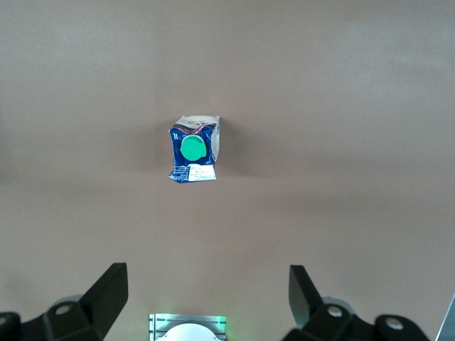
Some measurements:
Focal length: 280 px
How broad is the green cap at (193,149) in centimetres? Number only. 3.3
